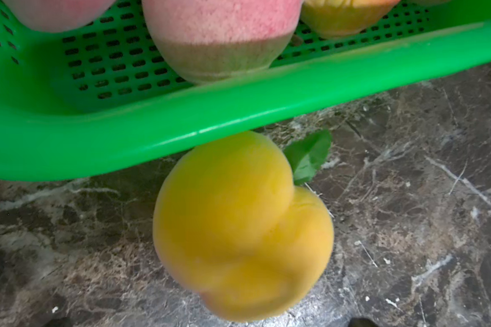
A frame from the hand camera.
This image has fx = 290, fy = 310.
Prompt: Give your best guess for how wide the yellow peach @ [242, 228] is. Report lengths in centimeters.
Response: approx. 6.0 cm

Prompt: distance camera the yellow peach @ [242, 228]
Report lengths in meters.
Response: approx. 0.105 m

